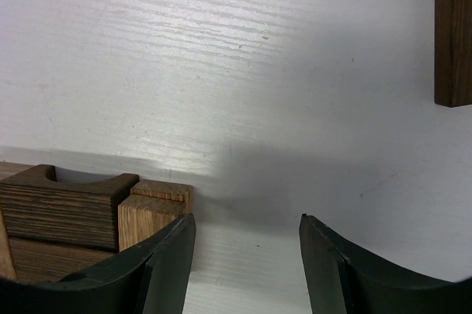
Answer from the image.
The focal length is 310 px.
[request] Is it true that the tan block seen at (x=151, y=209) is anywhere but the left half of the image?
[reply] No.
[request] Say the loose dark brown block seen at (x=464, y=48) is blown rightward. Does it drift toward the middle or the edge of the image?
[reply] The edge.
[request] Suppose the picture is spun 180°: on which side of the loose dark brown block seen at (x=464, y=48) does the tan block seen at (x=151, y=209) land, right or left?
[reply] Right.
